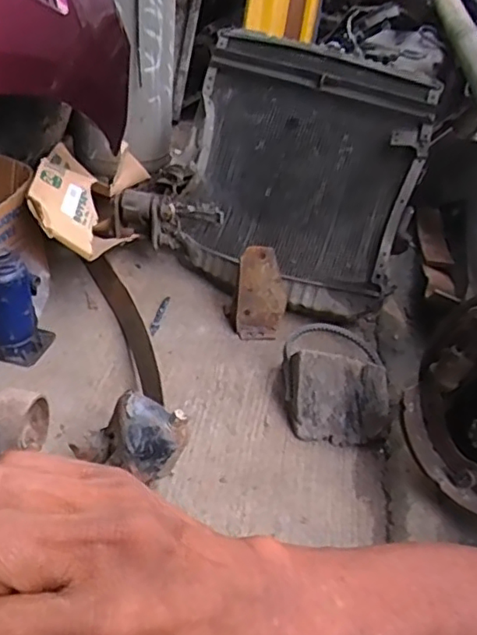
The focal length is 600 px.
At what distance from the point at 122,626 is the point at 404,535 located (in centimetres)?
87.7

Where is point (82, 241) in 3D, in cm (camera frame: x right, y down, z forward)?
(-31.2, -15.0, 118.8)

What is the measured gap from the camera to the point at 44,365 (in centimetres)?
117.7

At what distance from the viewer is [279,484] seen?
39.23 inches

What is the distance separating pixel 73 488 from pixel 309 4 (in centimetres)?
220.2

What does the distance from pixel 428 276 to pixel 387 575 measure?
1.274 metres

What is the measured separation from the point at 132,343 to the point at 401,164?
77.8cm

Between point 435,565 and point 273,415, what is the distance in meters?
0.847

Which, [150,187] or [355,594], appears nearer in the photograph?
[355,594]

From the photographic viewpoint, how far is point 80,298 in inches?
54.35

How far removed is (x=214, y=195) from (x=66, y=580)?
52.35 inches

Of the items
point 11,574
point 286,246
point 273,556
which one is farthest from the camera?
point 286,246

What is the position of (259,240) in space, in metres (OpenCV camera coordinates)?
(0.049, -0.183, 1.435)

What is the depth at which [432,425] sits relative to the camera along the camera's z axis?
988 millimetres

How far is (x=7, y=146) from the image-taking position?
1486 mm

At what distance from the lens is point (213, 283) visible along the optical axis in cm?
147.6

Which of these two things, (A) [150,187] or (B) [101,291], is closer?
(B) [101,291]

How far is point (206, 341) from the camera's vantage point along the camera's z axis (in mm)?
1298

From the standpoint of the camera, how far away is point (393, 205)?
142.0cm

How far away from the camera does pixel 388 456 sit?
1.096m

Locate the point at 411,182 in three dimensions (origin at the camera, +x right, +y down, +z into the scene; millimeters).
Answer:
(411, -321, 1454)

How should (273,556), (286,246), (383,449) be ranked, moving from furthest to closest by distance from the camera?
1. (286,246)
2. (383,449)
3. (273,556)

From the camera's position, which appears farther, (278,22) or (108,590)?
(278,22)
